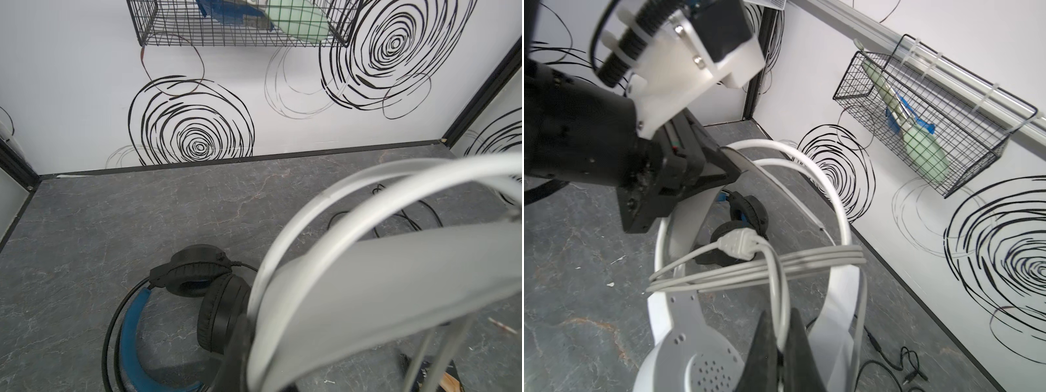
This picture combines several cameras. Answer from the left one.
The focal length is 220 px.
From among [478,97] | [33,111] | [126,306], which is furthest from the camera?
[478,97]

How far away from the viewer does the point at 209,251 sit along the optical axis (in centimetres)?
33.4

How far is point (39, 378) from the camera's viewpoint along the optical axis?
0.30 meters

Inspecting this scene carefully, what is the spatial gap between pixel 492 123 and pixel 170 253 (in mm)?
872

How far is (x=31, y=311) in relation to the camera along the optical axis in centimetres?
35.4

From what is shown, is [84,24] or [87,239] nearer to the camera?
[84,24]

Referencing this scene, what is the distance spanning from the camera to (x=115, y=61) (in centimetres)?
42.8

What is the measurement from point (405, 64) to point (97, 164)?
2.640 ft

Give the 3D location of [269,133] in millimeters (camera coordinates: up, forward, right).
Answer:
(158, 603, 23)

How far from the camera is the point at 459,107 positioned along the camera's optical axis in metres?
0.64

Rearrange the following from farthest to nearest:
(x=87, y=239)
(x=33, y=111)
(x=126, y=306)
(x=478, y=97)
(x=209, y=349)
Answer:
(x=478, y=97) > (x=33, y=111) > (x=87, y=239) > (x=126, y=306) > (x=209, y=349)

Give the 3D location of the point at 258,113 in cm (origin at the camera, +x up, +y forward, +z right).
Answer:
(19.6, 55.7, -0.6)

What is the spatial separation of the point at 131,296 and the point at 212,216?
200 mm

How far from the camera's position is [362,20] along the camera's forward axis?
446mm

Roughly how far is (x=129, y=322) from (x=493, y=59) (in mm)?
932

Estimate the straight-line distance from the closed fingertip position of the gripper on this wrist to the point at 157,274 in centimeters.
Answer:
30.6

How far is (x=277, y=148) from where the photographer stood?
63.9 cm

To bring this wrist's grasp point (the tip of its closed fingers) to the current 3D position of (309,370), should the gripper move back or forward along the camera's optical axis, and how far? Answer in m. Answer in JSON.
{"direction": "back", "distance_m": 0.037}

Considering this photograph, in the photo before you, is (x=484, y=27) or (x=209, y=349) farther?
(x=484, y=27)

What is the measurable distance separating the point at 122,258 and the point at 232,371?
0.44 m

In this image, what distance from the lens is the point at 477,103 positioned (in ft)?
2.01

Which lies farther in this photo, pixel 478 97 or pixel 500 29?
pixel 478 97

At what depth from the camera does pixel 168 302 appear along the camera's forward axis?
0.37 metres

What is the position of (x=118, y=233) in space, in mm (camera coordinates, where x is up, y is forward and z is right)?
(-74, 447, -298)

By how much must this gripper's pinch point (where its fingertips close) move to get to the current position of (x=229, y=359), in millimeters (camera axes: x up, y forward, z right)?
(2, -23, -7)

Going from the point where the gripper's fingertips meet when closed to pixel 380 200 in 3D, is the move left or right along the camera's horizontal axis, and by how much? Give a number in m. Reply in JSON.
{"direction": "right", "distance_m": 0.036}

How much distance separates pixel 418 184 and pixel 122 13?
519mm
